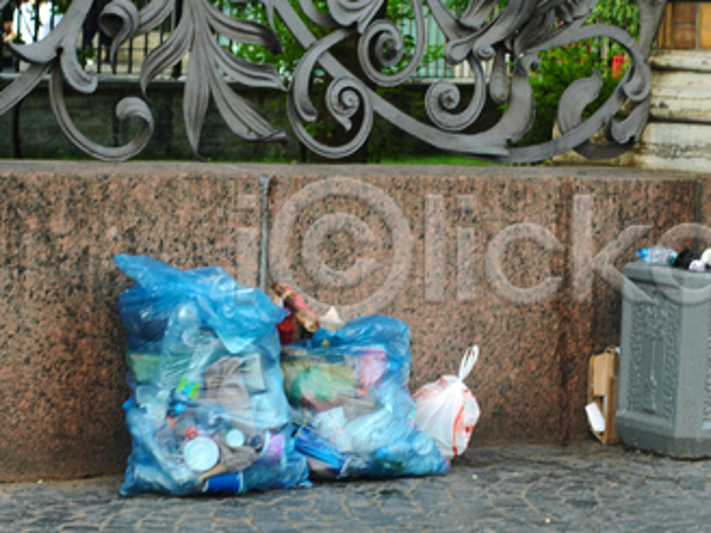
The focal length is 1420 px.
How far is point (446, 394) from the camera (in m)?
4.859
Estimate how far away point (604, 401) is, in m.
5.219
